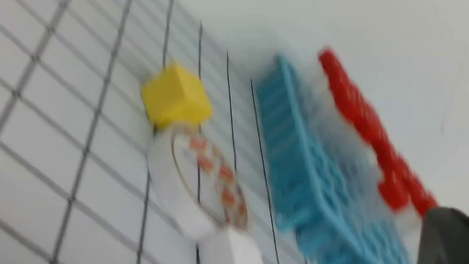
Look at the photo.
- Looking at the picture, what's the actual width of the yellow cube at <173, 95>? Roughly is fine.
- 47 mm
- Between the yellow cube at <173, 95> and the tape roll at <188, 166>, what's the distance? Roughly is fine.
- 55 mm
